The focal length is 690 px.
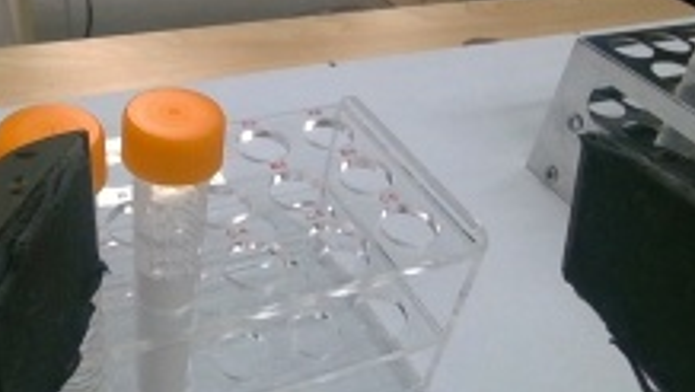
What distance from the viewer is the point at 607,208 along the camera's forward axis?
99 mm

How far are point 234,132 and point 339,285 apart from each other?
69 mm

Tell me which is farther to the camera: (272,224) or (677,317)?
(272,224)

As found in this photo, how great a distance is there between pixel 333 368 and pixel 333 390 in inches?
0.96

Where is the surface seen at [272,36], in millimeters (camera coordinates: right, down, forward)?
(-53, -112, 479)

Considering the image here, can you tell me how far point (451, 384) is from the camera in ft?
0.821

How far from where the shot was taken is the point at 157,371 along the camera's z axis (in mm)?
171

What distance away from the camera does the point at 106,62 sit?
0.415 metres

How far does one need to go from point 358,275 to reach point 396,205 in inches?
1.25

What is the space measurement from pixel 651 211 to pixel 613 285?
0.013 m

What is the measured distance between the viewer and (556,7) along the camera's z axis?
1.964 feet

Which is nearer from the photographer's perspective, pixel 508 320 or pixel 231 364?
pixel 231 364

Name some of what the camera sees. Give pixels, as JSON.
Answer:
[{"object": "clear rack", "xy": [336, 262]}]

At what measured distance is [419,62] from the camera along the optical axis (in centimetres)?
43.7

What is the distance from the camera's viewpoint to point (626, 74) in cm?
30.7

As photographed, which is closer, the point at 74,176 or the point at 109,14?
the point at 74,176

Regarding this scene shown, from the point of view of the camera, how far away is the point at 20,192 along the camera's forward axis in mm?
76

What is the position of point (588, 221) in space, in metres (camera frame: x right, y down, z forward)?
(0.034, 0.004, 0.104)
